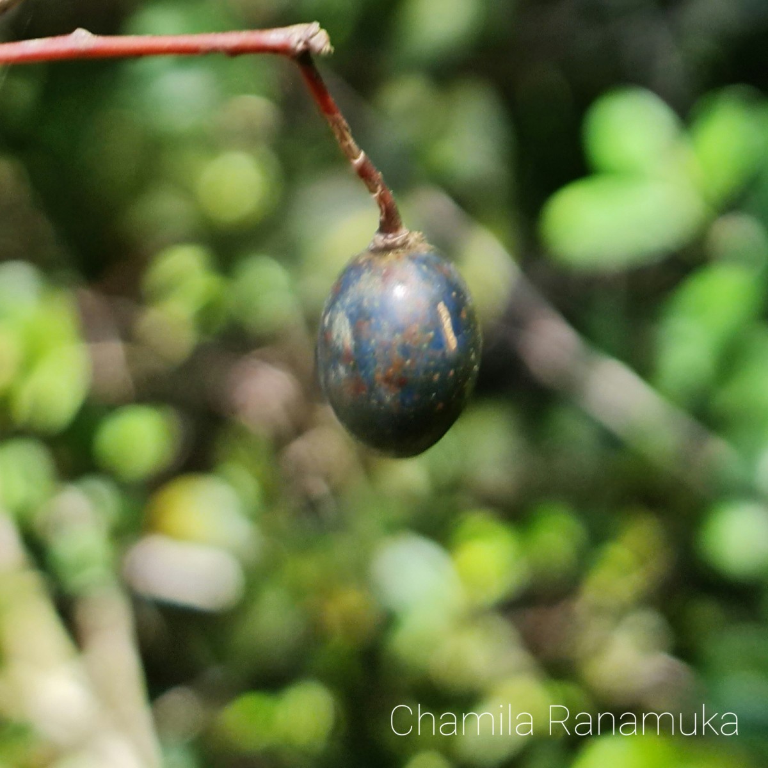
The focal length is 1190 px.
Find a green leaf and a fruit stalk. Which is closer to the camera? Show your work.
Green leaf: pixel (619, 221), depth ≈ 12.7 cm
Fruit stalk: pixel (356, 160), depth ≈ 8.0 cm
Compare the depths: 8.0 < 12.7
Answer: fruit stalk
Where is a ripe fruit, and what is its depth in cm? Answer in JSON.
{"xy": [398, 346], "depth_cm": 8.8}
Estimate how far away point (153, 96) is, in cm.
16.5
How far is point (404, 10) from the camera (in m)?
0.174
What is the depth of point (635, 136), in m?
0.129
